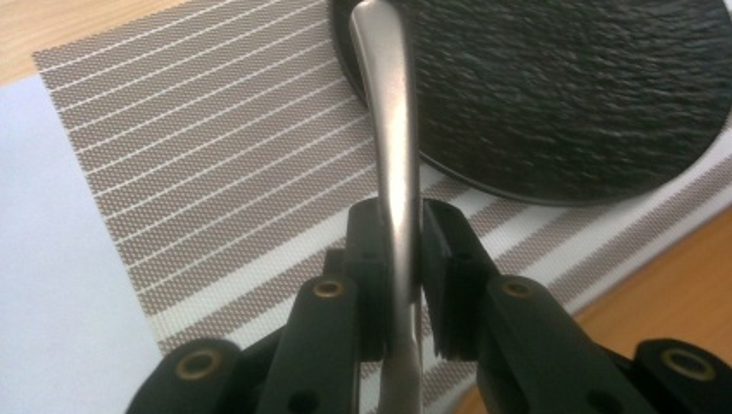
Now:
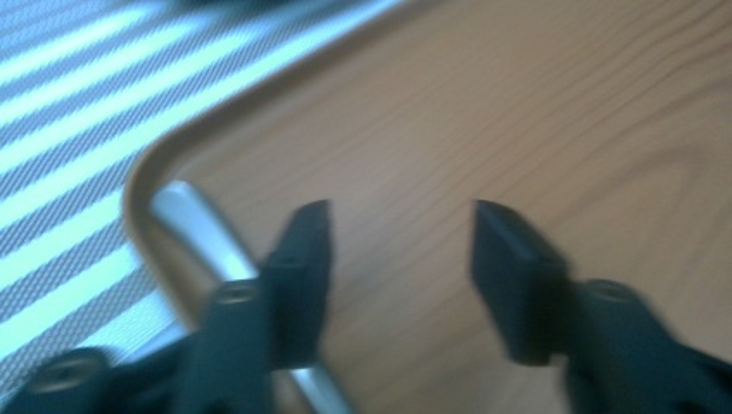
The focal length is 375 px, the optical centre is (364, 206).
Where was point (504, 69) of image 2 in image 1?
out of view
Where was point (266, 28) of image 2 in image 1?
[535, 228]
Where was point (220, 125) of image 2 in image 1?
hidden
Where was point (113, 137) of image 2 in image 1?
hidden
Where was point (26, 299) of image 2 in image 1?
out of view
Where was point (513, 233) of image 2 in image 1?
on the gripper
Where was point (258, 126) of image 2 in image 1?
hidden
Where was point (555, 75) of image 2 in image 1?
out of view
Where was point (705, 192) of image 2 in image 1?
out of view
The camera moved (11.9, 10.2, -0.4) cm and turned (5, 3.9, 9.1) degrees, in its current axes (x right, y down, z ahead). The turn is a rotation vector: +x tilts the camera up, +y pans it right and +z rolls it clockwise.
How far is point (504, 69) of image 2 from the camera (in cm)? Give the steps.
Same point in image 1: out of view, so can't triangulate
Depth by eye ~ 18.1 cm
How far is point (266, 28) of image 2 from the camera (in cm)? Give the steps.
Same point in image 1: (535, 228)
Lens distortion: small
Corrected for the turn = (535, 228) rotated by (-5, -3.9, -9.1) degrees = (510, 235)
Shift in x = 510 - 266 = 244 px
Pixels from centre = 510 - 364 = 146 px
Depth = (focal length * move right - pixels from centre * move ahead) / shift = (375 * 11.9 - 146 * (-0.4)) / 244 = (4462.5 - (-58.4)) / 244 = 4520.9 / 244 = 18.5 cm
